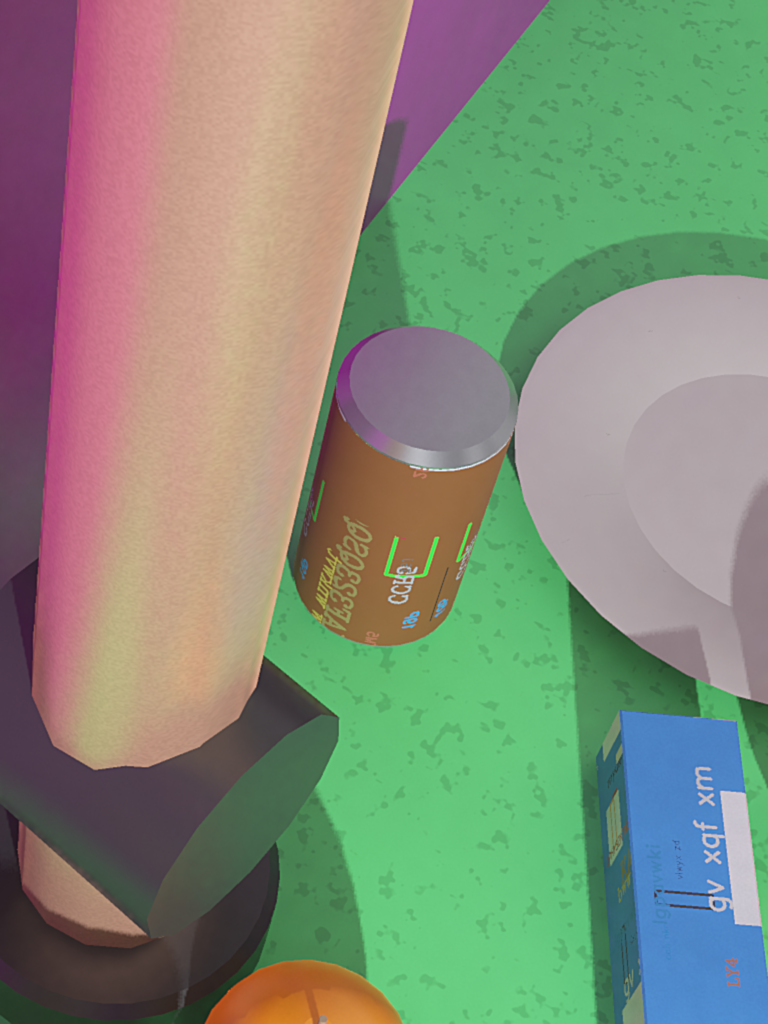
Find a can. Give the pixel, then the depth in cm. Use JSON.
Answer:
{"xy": [402, 483], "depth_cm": 72.8}

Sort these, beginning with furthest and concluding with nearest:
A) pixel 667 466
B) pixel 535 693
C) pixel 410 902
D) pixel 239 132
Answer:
pixel 667 466 → pixel 535 693 → pixel 410 902 → pixel 239 132

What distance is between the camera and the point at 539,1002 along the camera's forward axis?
73.4cm

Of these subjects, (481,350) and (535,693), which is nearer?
(481,350)

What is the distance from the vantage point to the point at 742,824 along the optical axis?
750 millimetres

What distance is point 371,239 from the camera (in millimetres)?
948

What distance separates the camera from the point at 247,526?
508 millimetres

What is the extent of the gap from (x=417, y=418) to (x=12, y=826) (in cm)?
19.7

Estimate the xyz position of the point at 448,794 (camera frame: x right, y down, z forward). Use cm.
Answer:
(2.4, 10.6, 77.9)

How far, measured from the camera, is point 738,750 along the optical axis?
76.9 cm

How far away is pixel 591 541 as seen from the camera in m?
0.85

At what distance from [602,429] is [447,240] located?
0.13m

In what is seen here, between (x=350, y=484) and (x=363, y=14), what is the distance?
1.200 ft

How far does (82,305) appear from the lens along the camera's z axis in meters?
0.46

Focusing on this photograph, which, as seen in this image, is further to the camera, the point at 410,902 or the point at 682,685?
the point at 682,685

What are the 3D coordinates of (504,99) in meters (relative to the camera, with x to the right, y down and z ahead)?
(0.059, -0.203, 1.023)

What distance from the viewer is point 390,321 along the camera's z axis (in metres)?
0.92

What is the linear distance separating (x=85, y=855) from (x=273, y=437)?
0.584 feet
